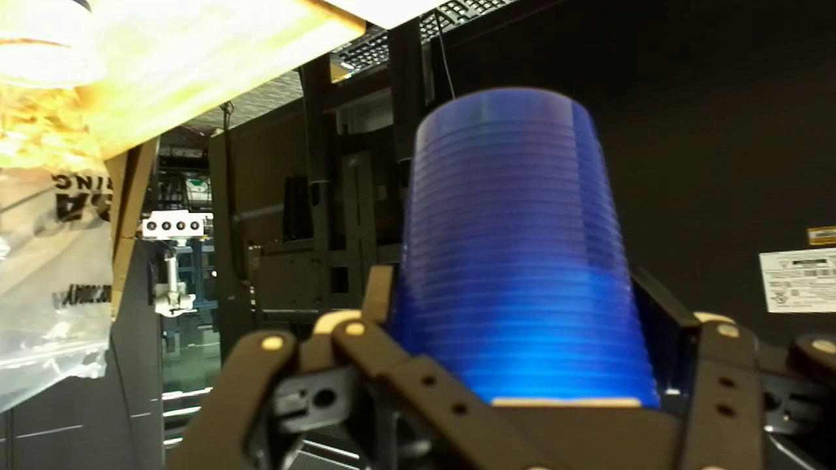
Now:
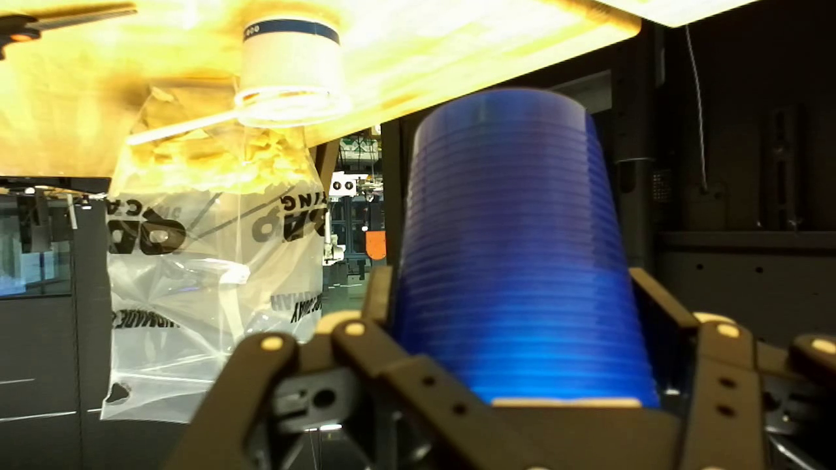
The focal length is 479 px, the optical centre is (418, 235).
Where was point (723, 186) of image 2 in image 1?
hidden
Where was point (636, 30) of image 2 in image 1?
[361, 29]
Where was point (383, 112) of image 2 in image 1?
[178, 108]
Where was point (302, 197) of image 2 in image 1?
[80, 178]
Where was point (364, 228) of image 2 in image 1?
[214, 273]
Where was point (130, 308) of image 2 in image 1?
out of view
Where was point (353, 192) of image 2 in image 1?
[199, 233]
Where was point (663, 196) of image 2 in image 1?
hidden
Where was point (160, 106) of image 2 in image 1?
out of view
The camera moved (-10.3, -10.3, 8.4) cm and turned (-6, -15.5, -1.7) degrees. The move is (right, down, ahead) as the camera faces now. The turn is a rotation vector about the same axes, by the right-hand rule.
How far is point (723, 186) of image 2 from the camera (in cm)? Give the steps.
Match in image 1: hidden, so can't triangulate
Estimated depth ≈ 66.5 cm
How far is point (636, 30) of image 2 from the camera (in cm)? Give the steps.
Match in image 1: (361, 29)
Lens distortion: small
Without the rotation = (361, 29) rotated by (6, 15.5, 1.7) degrees = (499, -35)
Shift in x = 499 - 636 = -137 px
Pixels from centre = 499 - 418 = 81 px
Depth = (focal length * move right - pixels from centre * move ahead) / shift = (479 * (-10.3) - 81 * 8.4) / (-137) = (-4933.7 - 680.4) / (-137) = -5614.1 / (-137) = 41.0 cm
